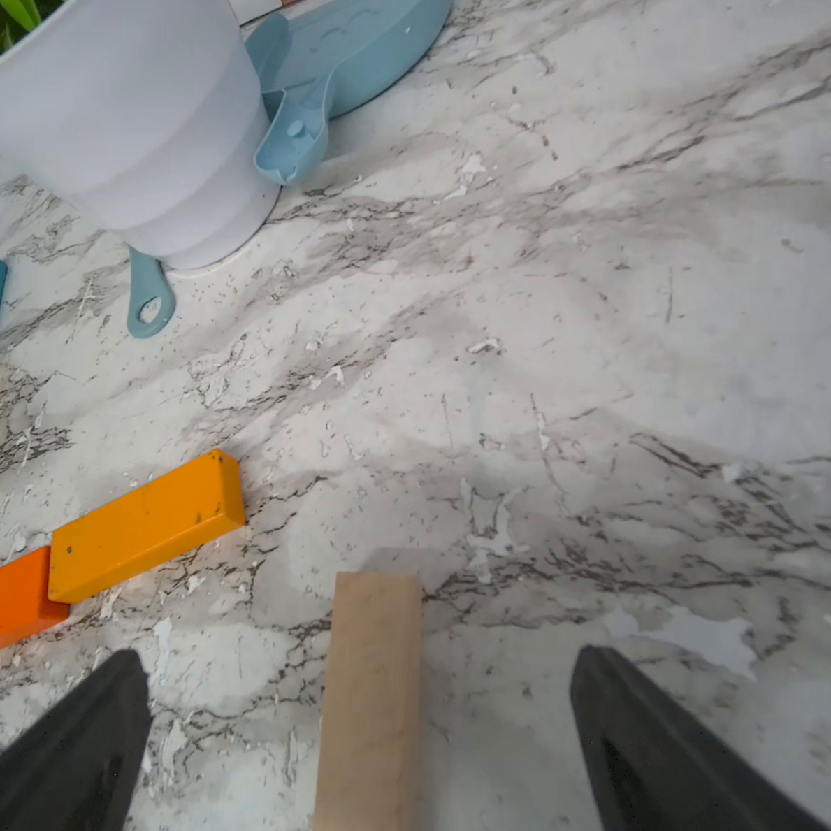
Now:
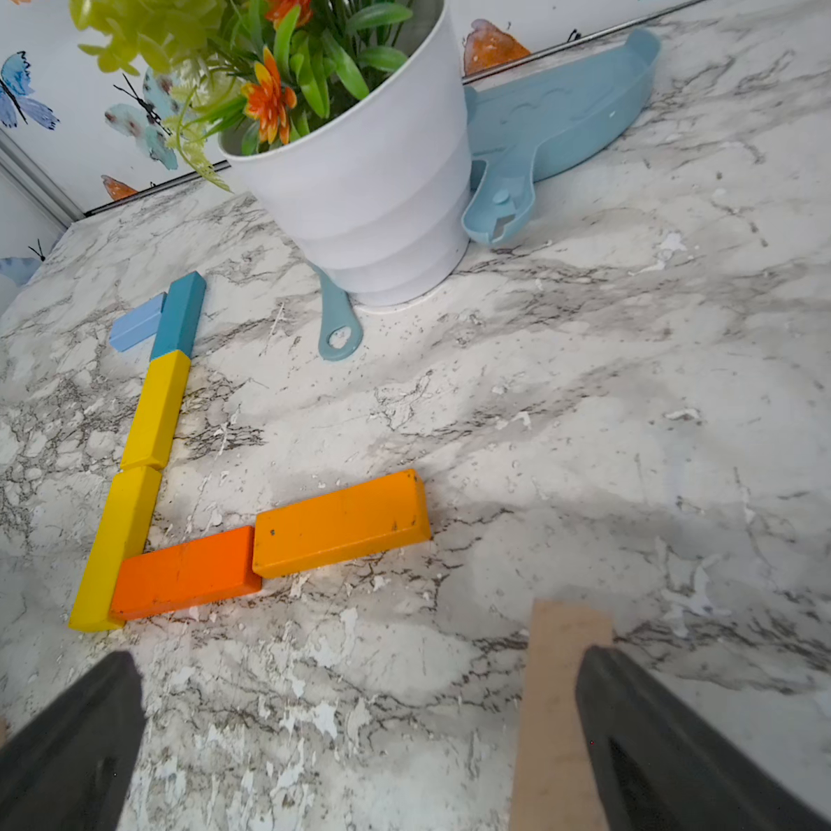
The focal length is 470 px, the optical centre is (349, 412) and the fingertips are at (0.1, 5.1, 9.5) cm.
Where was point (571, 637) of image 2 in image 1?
[373, 607]
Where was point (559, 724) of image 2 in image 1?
[364, 708]
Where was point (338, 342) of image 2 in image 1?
[149, 315]
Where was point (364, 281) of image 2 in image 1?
[164, 240]
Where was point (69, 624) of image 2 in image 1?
out of view
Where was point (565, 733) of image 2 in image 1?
[367, 717]
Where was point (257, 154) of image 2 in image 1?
out of view
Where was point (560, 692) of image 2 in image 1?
[362, 672]
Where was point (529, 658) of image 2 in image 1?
[333, 639]
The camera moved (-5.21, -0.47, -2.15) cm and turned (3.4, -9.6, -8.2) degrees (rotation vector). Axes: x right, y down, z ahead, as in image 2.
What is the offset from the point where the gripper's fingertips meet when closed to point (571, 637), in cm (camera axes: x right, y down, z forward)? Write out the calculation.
Match in image 1: (373, 607)
Lens distortion: small
Corrected for the turn = (373, 607) rotated by (-3.4, 9.6, 8.2) degrees = (423, 652)
Disparity in x = 423 − 571 = -148 px
Pixels from centre = 423 − 349 = 74 px
Depth = (focal length × move right − pixels from centre × move ahead) / disparity = (470 × (-5.21) − 74 × (-2.15)) / (-148) = (-2448.7 − (-159.1)) / (-148) = -2289.6 / (-148) = 15.5 cm
Right of the camera ≈ 7.3 cm
Down from the camera ≈ 6.9 cm
From the fingertips = (right, down, depth) − fingertips = (7.3, 6.9, 15.5) − (0.1, 5.1, 9.5) = (7.2, 1.8, 6.0) cm
Would the fingertips close on that exact spot? no
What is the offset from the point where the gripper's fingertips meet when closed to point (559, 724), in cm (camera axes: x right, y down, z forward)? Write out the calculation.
Match in image 1: (364, 708)
Lens distortion: small
Corrected for the turn = (364, 708) rotated by (-3.4, 9.6, 8.2) degrees = (399, 757)
Disparity in x = 399 − 559 = -160 px
Pixels from centre = 399 − 349 = 50 px
Depth = (focal length × move right − pixels from centre × move ahead) / disparity = (470 × (-5.21) − 50 × (-2.15)) / (-160) = (-2448.7 − (-107.5)) / (-160) = -2341.2 / (-160) = 14.6 cm
Right of the camera ≈ 6.5 cm
Down from the camera ≈ 9.1 cm
From the fingertips = (right, down, depth) − fingertips = (6.5, 9.1, 14.6) − (0.1, 5.1, 9.5) = (6.4, 4.0, 5.1) cm
Would the fingertips close on that exact spot? no
